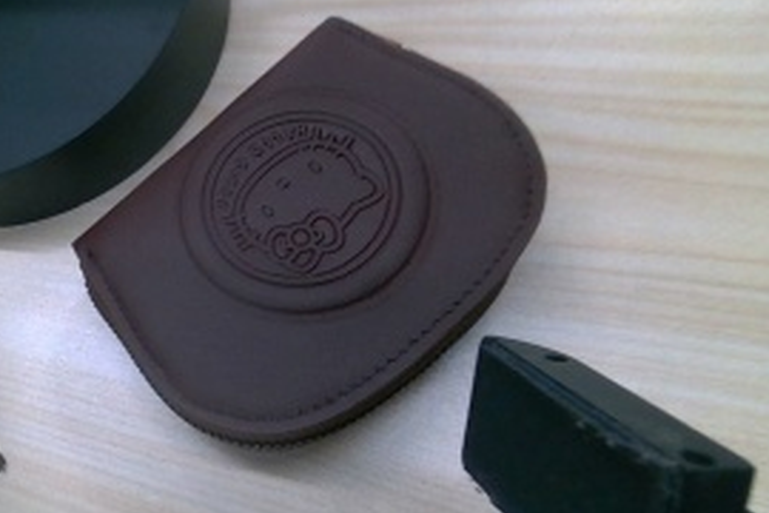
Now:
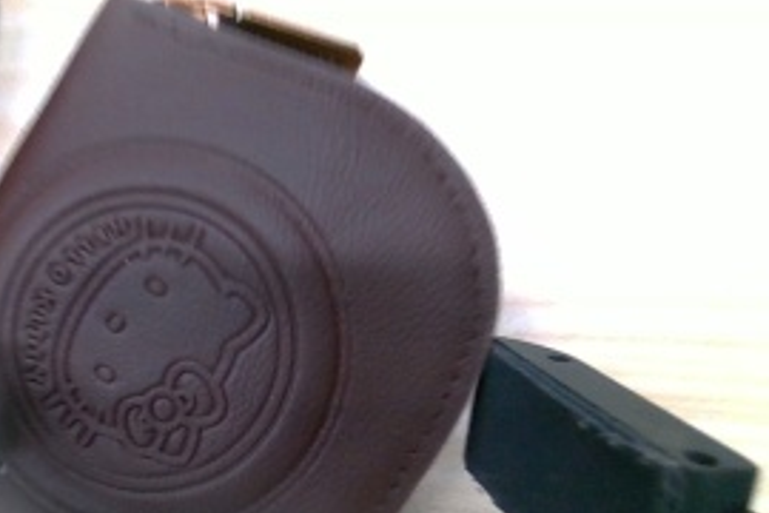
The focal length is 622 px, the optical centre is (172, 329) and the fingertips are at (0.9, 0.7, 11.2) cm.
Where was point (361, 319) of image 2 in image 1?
[446, 204]
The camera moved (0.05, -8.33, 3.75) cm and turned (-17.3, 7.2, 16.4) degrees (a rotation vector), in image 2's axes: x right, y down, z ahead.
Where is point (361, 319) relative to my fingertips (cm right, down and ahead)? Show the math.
Match in image 1: (446, 204)
Lens distortion: small
With the camera's turn undone = (446, 204) rotated by (17.3, -7.2, -16.4) degrees = (309, -69)
Disparity in y = -69 - 319 = -388 px
Pixels from centre = -69 - 329 = -398 px
Depth = (focal length * move down - pixels from centre * move ahead) / disparity = (622 * (-8.33) - (-398) * 3.75) / (-388) = (-5181.26 - (-1492.5)) / (-388) = -3688.76 / (-388) = 9.5 cm
Right of the camera = (x - centre x) * depth / focal length = (361 - 172) * 9.5 / 622 = 2.9 cm
Down from the camera = (y - centre y) * depth / focal length = (319 - 329) * 9.5 / 622 = -0.2 cm
Offset = (right, down, depth) - fingertips = (2.9, -0.2, 9.5) - (0.9, 0.7, 11.2) = (2.0, -0.9, -1.7) cm
Would closing now pinch that exact spot? maybe
